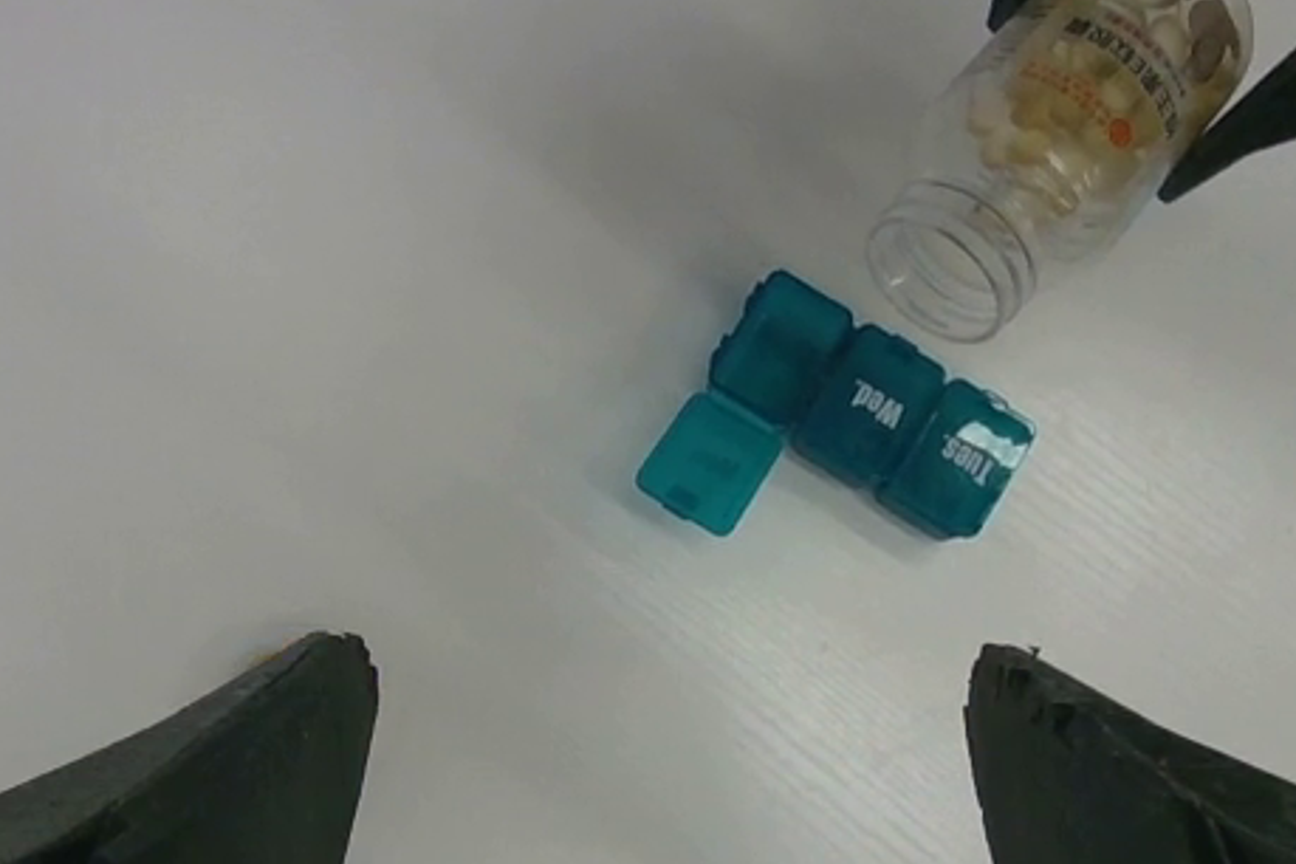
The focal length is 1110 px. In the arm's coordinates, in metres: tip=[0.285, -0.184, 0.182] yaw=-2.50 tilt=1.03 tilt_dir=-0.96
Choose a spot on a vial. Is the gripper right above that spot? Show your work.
Vial: at (1063, 128)
Spot straight below the gripper: (646, 684)
Error right in the image ≈ 0.081 m
Error up in the image ≈ 0.109 m
Image right, in the arm's axes = (cos(yaw), sin(yaw)) = (cos(-2.50), sin(-2.50)) = (-0.801, -0.598)
Image up, in the arm's axes = (-sin(yaw), cos(yaw)) = (0.598, -0.801)
Move = error right × image right + error up × image up = 0.081 × (-0.801, -0.598) + 0.109 × (0.598, -0.801) = (0.000, -0.136) m
Goal = tip + move = (0.285, -0.184) + (0.000, -0.136) = (0.285, -0.320) m
Length of the move = √(0.000² + (-0.136)²) = 0.136 m
Lined up (within 0.02 m)? 0.136 ≥ 0.02, so no
